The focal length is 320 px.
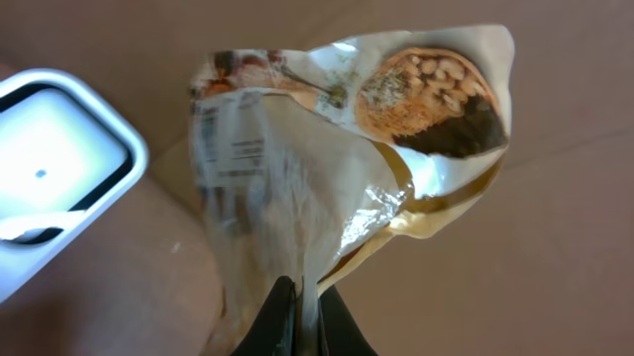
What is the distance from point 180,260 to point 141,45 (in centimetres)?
19.1

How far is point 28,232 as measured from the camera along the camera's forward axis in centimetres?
17.8

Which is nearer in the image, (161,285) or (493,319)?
(161,285)

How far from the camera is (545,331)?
323mm

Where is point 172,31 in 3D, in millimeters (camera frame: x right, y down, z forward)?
(-95, -98, 214)

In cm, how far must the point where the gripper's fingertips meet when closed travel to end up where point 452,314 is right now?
31.2

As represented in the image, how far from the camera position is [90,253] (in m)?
0.254

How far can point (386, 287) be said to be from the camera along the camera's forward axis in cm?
33.7

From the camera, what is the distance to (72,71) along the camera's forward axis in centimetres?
25.6

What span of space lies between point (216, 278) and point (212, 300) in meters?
0.021

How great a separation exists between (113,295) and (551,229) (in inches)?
13.54

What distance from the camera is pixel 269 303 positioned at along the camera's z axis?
75mm

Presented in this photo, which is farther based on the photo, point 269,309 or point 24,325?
point 24,325

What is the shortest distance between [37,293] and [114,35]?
189mm

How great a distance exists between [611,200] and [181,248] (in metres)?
0.347

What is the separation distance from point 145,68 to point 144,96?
0.025 m

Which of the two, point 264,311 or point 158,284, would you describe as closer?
point 264,311

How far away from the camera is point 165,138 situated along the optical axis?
0.278 meters

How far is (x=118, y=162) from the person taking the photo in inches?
8.33

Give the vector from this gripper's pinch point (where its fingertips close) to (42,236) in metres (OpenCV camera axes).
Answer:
(-0.155, -0.001, 0.086)

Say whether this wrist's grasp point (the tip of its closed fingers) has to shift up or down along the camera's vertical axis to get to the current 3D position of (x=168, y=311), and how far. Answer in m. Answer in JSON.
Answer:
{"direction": "down", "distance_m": 0.084}

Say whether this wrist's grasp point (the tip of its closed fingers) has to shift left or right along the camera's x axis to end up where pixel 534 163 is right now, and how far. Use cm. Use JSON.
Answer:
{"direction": "right", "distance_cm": 14.5}

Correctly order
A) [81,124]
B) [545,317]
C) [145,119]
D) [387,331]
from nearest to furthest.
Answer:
[81,124] < [145,119] < [545,317] < [387,331]

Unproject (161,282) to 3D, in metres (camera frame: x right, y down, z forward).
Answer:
(-0.136, 0.095, 0.286)

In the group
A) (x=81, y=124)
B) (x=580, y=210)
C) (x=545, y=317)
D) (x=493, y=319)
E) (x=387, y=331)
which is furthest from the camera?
(x=387, y=331)

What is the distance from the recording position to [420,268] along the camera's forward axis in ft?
1.012

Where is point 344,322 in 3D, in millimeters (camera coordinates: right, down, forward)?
(6, 30, 66)
